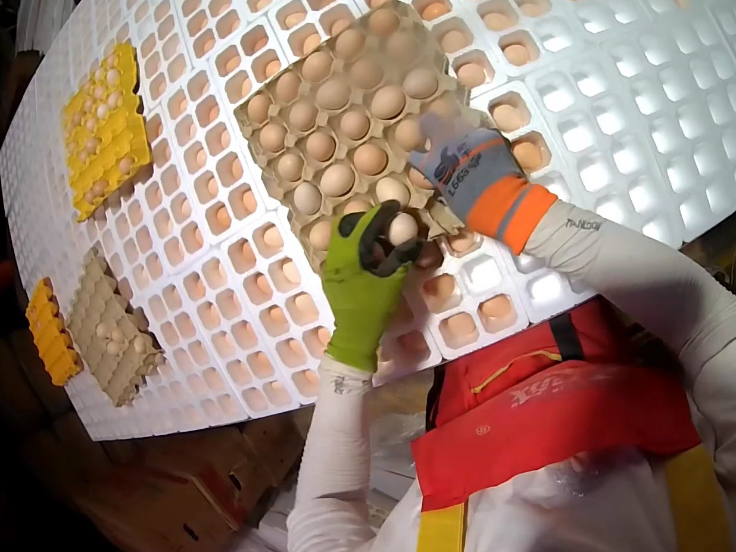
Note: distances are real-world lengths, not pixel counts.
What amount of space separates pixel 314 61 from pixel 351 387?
0.393 metres

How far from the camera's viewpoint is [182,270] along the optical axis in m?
0.586

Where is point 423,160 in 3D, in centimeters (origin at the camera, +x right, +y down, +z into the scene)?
(5.3, -11.0, 33.4)

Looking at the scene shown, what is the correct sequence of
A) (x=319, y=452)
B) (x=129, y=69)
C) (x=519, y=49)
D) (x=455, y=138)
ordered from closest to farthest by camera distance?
1. (x=455, y=138)
2. (x=319, y=452)
3. (x=519, y=49)
4. (x=129, y=69)

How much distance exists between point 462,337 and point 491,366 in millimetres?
82

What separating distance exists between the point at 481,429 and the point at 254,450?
1404 millimetres

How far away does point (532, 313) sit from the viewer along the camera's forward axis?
440mm

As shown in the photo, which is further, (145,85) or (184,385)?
(184,385)

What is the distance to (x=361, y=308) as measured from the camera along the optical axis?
35.0 centimetres

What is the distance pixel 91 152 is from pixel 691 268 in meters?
0.958

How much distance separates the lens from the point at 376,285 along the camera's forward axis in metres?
0.348

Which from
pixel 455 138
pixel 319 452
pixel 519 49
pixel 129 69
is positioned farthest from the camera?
pixel 129 69

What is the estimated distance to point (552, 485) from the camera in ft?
0.602

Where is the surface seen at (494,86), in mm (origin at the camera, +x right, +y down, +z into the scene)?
(157, -232, 388)

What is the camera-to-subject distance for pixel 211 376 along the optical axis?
639mm

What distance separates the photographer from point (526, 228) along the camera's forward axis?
0.287m

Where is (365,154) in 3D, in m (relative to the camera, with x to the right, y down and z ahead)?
(-0.003, -0.143, 0.416)

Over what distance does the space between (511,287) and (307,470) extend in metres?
0.328

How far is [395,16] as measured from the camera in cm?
36.8

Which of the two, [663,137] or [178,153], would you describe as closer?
[663,137]

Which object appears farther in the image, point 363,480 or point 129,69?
point 129,69

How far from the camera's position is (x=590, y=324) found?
1.508ft

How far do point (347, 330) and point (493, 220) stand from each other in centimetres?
17.5
